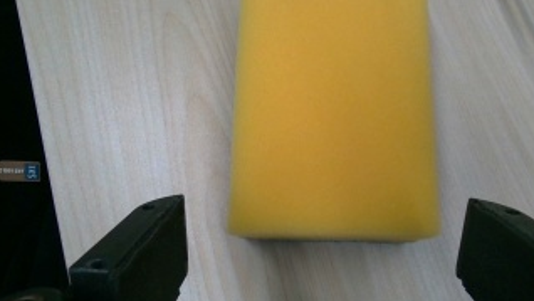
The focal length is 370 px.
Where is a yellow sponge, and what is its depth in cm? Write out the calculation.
Pixel: (335, 182)
Opposite edges: (235, 113), (432, 113)
Size in the image = 432 - 235 = 197 px
Actual size ≈ 6.8 cm
Distance from the camera = focal length · actual size / size in the image = 370 · 6.8 / 197 = 12.8 cm
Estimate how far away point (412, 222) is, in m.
0.117
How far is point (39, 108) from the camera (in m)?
0.162
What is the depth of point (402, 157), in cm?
12.1
